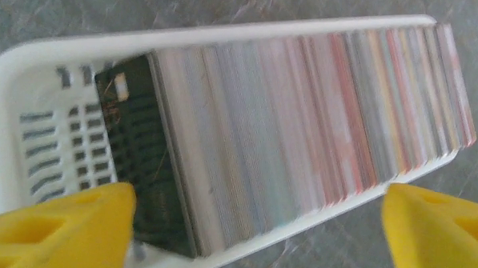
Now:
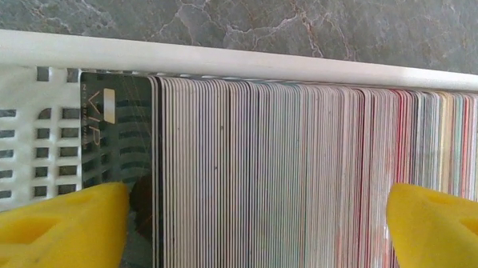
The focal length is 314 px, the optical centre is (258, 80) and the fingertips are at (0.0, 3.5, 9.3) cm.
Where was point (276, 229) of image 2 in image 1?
[261, 143]
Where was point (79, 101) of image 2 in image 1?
[97, 97]
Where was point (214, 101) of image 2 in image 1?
[193, 59]
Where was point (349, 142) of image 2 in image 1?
[299, 73]
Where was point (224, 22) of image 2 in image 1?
[193, 19]
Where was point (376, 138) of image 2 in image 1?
[320, 68]
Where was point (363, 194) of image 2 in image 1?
[320, 109]
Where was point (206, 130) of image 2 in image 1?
[193, 80]
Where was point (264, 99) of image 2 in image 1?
[228, 52]
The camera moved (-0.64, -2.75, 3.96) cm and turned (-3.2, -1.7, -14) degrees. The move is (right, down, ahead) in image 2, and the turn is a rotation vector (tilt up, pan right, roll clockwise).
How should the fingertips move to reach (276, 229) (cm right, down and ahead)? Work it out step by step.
Match in image 1: (261, 143)
Lens distortion: small
Without the rotation = (261, 143) rotated by (3.2, 1.7, 14) degrees = (257, 125)
Parallax in y = 125 - 229 = -104 px
Pixels from centre = 125 - 80 = 45 px
Depth = (focal length × move down - pixels from centre × move ahead) / parallax = (314 × (-2.75) - 45 × 3.96) / (-104) = (-863.5 - 178.2) / (-104) = -1041.7 / (-104) = 10.0 cm
Right of the camera = (x - centre x) × depth / focal length = (276 - 258) × 10.0 / 314 = 0.6 cm
Down from the camera = (y - centre y) × depth / focal length = (229 - 80) × 10.0 / 314 = 4.7 cm
Offset = (right, down, depth) - fingertips = (0.6, 4.7, 10.0) - (0.0, 3.5, 9.3) = (0.6, 1.2, 0.7) cm
Between the fingers? maybe
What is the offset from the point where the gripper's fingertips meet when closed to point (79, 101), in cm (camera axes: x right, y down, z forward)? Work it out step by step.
Match in image 1: (97, 97)
Lens distortion: small
Without the rotation = (97, 97) rotated by (3.2, 1.7, 14) degrees = (111, 42)
Parallax in y = 42 - 101 = -59 px
Pixels from centre = 42 - 80 = -38 px
Depth = (focal length × move down - pixels from centre × move ahead) / parallax = (314 × (-2.75) - (-38) × 3.96) / (-59) = (-863.5 - (-150.48)) / (-59) = -713.02 / (-59) = 12.1 cm
Right of the camera = (x - centre x) × depth / focal length = (79 - 258) × 12.1 / 314 = -6.9 cm
Down from the camera = (y - centre y) × depth / focal length = (101 - 80) × 12.1 / 314 = 0.8 cm
Offset = (right, down, depth) - fingertips = (-6.9, 0.8, 12.1) - (0.0, 3.5, 9.3) = (-6.9, -2.7, 2.8) cm
Between the fingers? no
